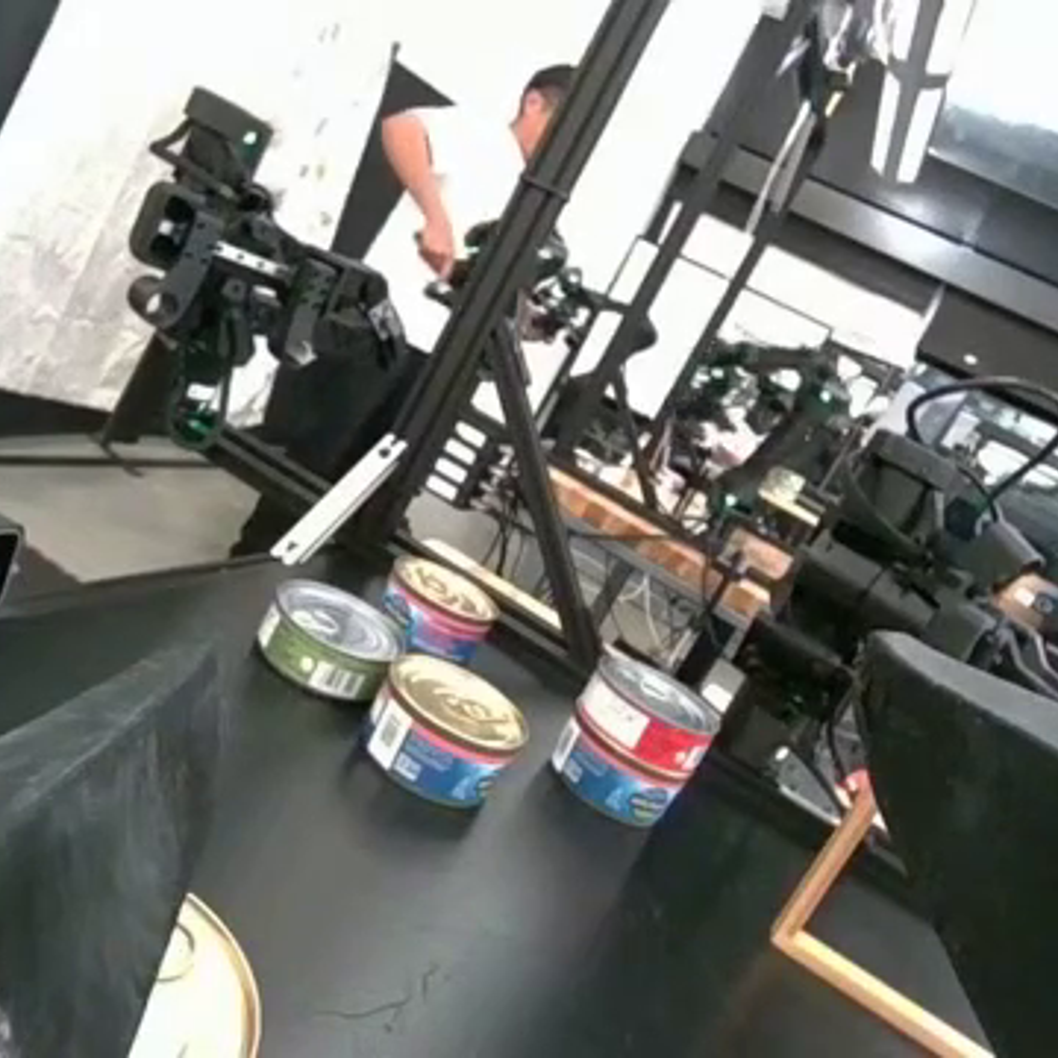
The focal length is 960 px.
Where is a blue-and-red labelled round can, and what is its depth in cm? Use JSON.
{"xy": [448, 733], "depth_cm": 50.4}
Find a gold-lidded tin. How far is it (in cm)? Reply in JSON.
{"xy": [204, 997], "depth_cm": 21.8}
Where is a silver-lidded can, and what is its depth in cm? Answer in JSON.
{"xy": [330, 633], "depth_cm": 55.5}
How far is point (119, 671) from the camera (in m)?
0.471
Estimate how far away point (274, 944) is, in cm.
34.8
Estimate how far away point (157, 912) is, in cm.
8.7
